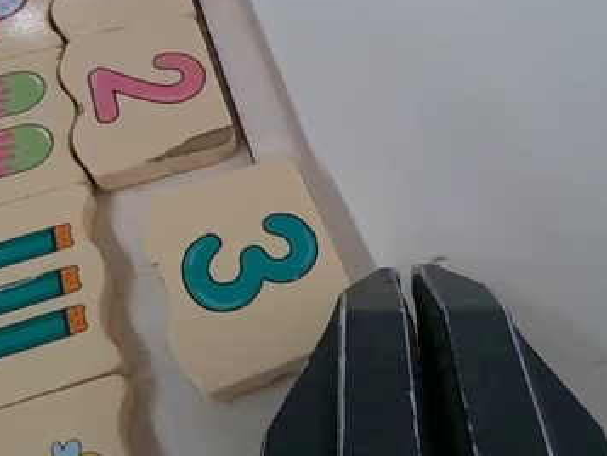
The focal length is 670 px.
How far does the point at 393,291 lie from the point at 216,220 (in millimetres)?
34

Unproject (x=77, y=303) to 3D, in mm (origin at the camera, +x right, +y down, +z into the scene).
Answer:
(-34, 12, 103)

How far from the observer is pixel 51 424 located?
92mm

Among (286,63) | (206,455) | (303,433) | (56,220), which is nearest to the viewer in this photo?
(303,433)

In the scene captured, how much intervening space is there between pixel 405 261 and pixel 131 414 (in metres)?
0.048

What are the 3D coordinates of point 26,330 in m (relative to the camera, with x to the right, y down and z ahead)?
(-0.041, 0.015, 0.101)

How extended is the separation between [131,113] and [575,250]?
0.082m

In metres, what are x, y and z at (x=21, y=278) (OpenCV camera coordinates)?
(-0.044, 0.008, 0.106)

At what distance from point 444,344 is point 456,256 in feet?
0.110

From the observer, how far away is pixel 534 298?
10.3 cm

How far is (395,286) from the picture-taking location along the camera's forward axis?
92 mm

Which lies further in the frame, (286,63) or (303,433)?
(286,63)

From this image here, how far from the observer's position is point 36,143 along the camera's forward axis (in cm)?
12.2

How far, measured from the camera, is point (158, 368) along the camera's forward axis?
0.098 m

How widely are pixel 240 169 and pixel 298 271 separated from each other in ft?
0.087

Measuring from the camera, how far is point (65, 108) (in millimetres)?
126

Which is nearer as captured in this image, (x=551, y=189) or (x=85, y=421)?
(x=85, y=421)

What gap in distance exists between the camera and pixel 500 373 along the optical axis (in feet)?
0.229

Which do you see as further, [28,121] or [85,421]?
[28,121]

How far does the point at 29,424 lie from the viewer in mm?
93

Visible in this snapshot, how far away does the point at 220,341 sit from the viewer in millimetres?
97

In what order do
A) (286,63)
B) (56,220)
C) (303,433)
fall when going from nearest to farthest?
(303,433)
(56,220)
(286,63)

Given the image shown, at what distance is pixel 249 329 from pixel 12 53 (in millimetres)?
79
